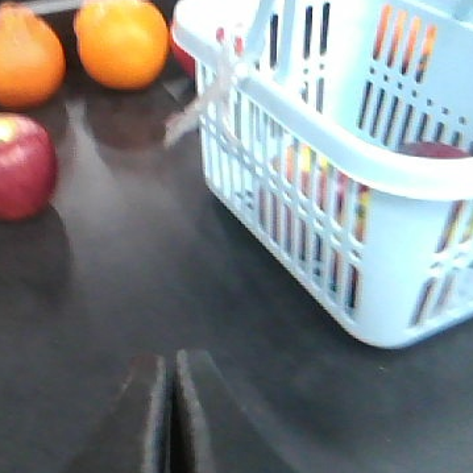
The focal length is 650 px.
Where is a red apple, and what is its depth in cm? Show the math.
Location: (7, 166)
Edges: (7, 113), (7, 219)
Apparent span = 219 - 113 = 106 px
Physical span: about 8.7 cm
Depth = focal length * physical span / apparent span = 650 * 8.7 / 106 = 53.3 cm
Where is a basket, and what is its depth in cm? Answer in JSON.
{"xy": [356, 61], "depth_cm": 55.0}
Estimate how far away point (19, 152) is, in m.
0.495
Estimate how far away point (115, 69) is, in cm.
66.4
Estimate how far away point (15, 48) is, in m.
0.634
